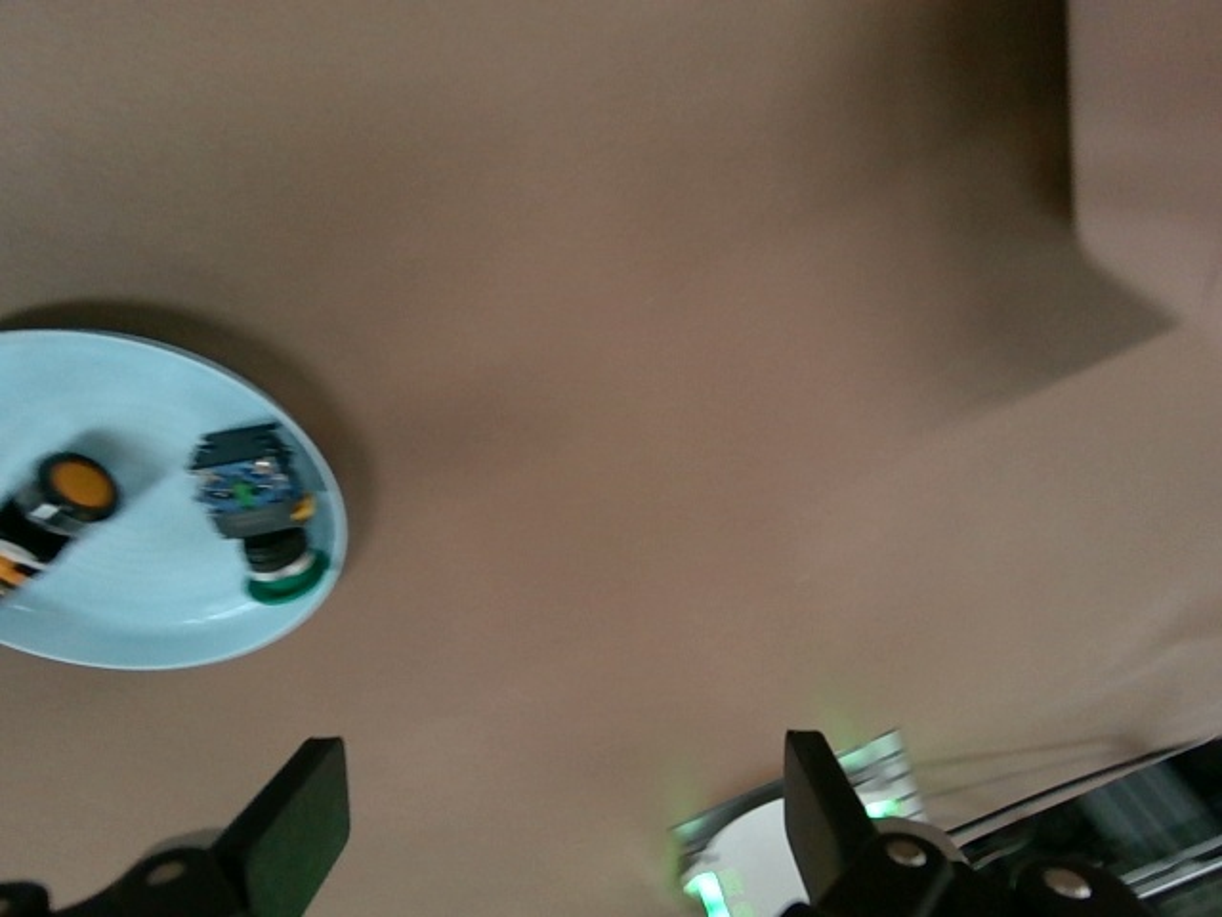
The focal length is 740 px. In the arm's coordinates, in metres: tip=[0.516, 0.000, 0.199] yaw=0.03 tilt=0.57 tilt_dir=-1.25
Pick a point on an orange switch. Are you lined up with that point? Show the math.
Orange switch: pixel (58, 501)
Going straight down, the gripper lands at: (505, 339)
Error right in the picture ≈ -0.185 m
Error up in the picture ≈ -0.032 m
Picture right, in the arm's axes = (cos(yaw), sin(yaw)) = (cos(0.03), sin(0.03)) = (1.000, 0.030)
Picture up, in the arm's axes = (-sin(yaw), cos(yaw)) = (-0.030, 1.000)
Move = error right × picture right + error up × picture up = -0.185 × (1.000, 0.030) + (-0.032) × (-0.030, 1.000) = (-0.184, -0.038) m
Target = tip + move = (0.516, 0.000) + (-0.184, -0.038) = (0.332, -0.038) m
Length of the move = √((-0.184)² + (-0.038)²) = 0.188 m
Lined up (within 0.02 m)? 0.188 ≥ 0.02, so no
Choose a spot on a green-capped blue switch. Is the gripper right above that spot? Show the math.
Green-capped blue switch: pixel (258, 505)
Going straight down, the gripper lands at: (505, 339)
Error right in the picture ≈ -0.114 m
Error up in the picture ≈ -0.050 m
Picture right, in the arm's axes = (cos(yaw), sin(yaw)) = (cos(0.03), sin(0.03)) = (1.000, 0.030)
Picture up, in the arm's axes = (-sin(yaw), cos(yaw)) = (-0.030, 1.000)
Move = error right × picture right + error up × picture up = -0.114 × (1.000, 0.030) + (-0.050) × (-0.030, 1.000) = (-0.113, -0.053) m
Target = tip + move = (0.516, 0.000) + (-0.113, -0.053) = (0.403, -0.053) m
Length of the move = √((-0.113)² + (-0.053)²) = 0.125 m
Lined up (within 0.02 m)? 0.125 ≥ 0.02, so no
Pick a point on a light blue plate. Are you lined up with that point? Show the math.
Light blue plate: pixel (144, 583)
Going straight down, the gripper lands at: (505, 339)
Error right in the picture ≈ -0.190 m
Error up in the picture ≈ -0.109 m
Picture right, in the arm's axes = (cos(yaw), sin(yaw)) = (cos(0.03), sin(0.03)) = (1.000, 0.030)
Picture up, in the arm's axes = (-sin(yaw), cos(yaw)) = (-0.030, 1.000)
Move = error right × picture right + error up × picture up = -0.190 × (1.000, 0.030) + (-0.109) × (-0.030, 1.000) = (-0.187, -0.115) m
Target = tip + move = (0.516, 0.000) + (-0.187, -0.115) = (0.329, -0.115) m
Length of the move = √((-0.187)² + (-0.115)²) = 0.220 m
Lined up (within 0.02 m)? 0.220 ≥ 0.02, so no
